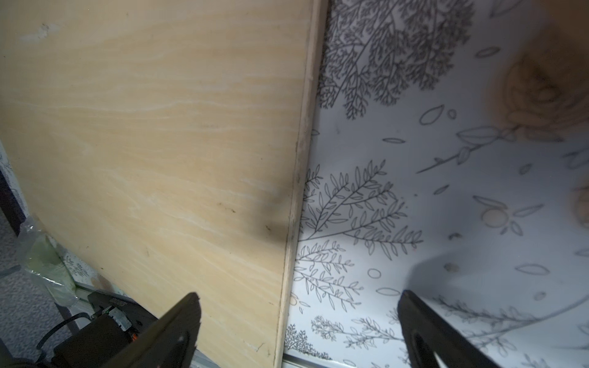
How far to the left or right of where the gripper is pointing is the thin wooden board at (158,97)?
Close to 0.089m left.

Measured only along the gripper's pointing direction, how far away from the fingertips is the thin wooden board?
Still 0.075m.

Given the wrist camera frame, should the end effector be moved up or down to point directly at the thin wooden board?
Should be up.

